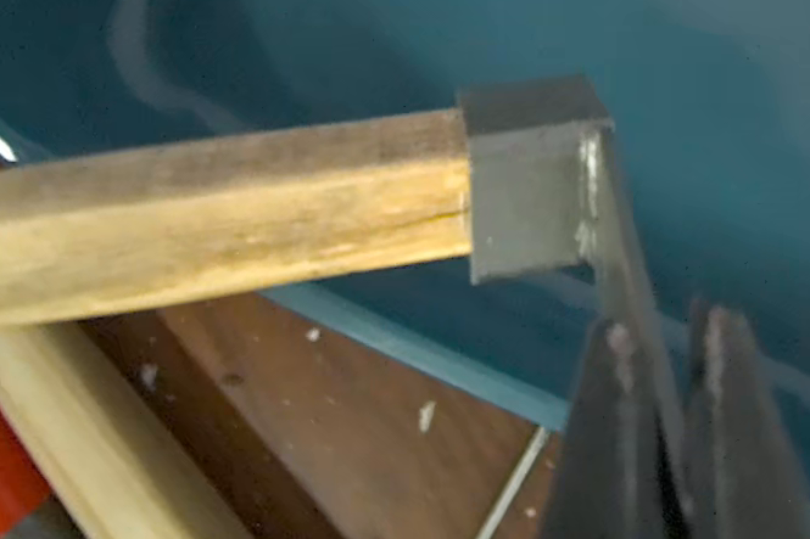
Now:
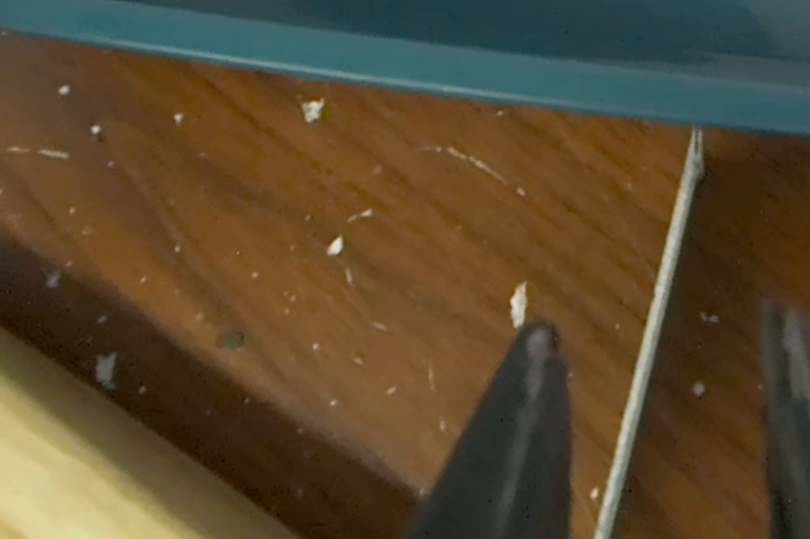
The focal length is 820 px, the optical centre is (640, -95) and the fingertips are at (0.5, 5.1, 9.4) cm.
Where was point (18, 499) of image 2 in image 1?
[88, 478]
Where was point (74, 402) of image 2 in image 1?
[128, 412]
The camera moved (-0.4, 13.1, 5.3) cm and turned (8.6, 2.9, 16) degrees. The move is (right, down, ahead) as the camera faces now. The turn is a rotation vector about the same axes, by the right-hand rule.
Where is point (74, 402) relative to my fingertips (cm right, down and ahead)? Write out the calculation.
Same point in image 1: (128, 412)
Lens distortion: small
Without the rotation = (128, 412) rotated by (-8.6, -2.9, -16) degrees = (203, 777)
Disparity in y = 777 - 402 = 375 px
Pixels from centre = 777 - (-95) = 872 px
Depth = (focal length * move down - pixels from centre * move ahead) / disparity = (820 * 13.1 - 872 * 5.3) / 375 = (10742 - 4621.6) / 375 = 6120.4 / 375 = 16.3 cm
Right of the camera ≈ -11.4 cm
Down from the camera ≈ 9.3 cm
Offset = (right, down, depth) - fingertips = (-11.4, 9.3, 16.3) - (0.5, 5.1, 9.4) = (-11.9, 4.2, 6.9) cm
If I closed now, would that point be between the fingertips? no
